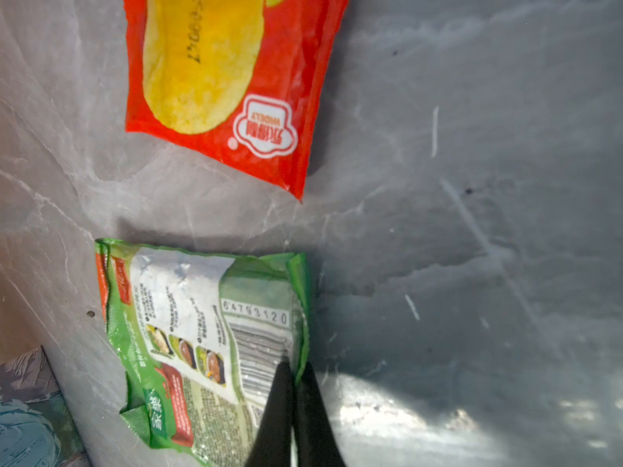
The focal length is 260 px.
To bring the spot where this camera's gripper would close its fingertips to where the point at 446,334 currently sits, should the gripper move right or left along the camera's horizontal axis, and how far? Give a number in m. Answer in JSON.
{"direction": "right", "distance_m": 0.045}

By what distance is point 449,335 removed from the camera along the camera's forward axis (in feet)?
0.26

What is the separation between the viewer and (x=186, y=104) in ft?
0.29

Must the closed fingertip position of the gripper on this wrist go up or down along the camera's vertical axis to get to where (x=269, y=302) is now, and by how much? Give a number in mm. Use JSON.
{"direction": "up", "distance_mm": 26}

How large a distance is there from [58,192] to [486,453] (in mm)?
270

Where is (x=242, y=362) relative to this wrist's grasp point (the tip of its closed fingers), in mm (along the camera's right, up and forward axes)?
(-22, 1, 8)

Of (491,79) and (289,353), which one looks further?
(289,353)

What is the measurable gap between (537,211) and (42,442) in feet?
1.24

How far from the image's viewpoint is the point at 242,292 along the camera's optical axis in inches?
3.82

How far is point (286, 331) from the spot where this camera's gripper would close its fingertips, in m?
0.02

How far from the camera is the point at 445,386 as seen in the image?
82 millimetres

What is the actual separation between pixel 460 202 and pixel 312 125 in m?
0.04

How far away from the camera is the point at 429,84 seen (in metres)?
0.07

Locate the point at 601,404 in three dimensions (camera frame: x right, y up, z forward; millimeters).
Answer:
(68, -38, 68)

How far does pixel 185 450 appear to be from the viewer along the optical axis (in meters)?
0.14

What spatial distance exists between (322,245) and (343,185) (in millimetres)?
21

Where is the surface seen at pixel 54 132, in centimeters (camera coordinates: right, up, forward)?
(-17.7, 6.4, 16.7)

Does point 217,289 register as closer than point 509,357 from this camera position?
No

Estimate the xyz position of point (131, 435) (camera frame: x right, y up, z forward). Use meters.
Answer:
(-0.136, -0.142, 0.191)

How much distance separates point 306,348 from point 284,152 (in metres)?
0.06

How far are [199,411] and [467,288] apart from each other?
0.13m

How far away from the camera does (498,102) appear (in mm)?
65

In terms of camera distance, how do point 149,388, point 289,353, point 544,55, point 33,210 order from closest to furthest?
1. point 544,55
2. point 289,353
3. point 149,388
4. point 33,210

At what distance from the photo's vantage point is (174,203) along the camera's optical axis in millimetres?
124

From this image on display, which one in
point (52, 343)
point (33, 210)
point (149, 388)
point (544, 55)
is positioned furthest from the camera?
point (52, 343)

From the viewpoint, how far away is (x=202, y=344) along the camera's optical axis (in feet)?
0.37

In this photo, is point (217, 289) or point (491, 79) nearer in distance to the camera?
point (491, 79)
